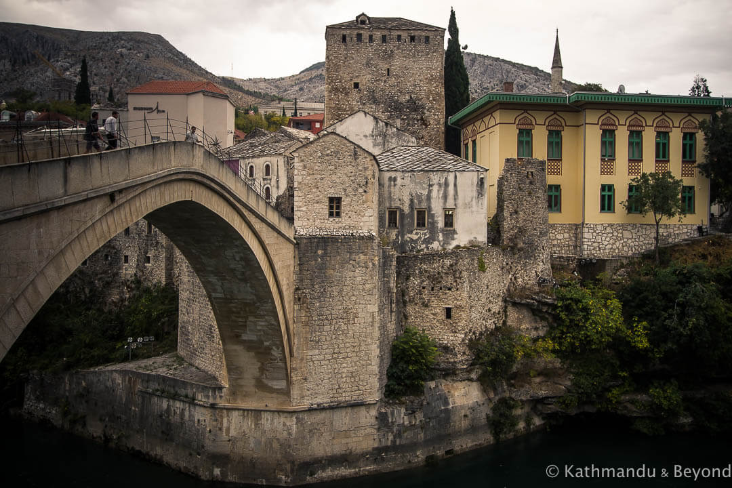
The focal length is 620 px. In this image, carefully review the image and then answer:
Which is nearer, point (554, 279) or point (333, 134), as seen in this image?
point (333, 134)

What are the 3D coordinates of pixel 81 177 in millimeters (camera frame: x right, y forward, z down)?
(-4110, 8953, -955)

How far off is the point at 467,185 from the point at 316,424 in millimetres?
9786

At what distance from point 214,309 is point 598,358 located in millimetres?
13798

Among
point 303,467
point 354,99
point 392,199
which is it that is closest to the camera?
point 303,467

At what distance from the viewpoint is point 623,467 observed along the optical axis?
20000 millimetres

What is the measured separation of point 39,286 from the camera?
8086 mm

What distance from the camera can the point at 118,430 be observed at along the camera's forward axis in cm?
2158

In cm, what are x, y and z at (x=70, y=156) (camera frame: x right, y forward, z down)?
(-432, 905, -128)

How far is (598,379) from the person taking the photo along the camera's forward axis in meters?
22.0

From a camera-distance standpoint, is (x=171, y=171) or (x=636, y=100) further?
(x=636, y=100)

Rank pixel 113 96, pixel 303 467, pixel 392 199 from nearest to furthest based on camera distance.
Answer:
pixel 303 467 < pixel 392 199 < pixel 113 96

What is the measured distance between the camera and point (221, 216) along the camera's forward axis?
47.1 feet

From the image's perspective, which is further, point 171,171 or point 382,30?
point 382,30

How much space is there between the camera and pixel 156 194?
37.7ft

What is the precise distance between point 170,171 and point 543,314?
627 inches

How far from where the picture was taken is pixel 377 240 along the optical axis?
62.0 feet

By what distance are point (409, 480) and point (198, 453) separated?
6529mm

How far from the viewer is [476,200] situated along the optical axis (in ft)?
72.9

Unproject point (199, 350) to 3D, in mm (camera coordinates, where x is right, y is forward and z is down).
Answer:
(-5751, 21406, 3666)

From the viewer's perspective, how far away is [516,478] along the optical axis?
19.3 m

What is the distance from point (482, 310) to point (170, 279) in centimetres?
1504

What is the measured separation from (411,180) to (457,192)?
1715 millimetres
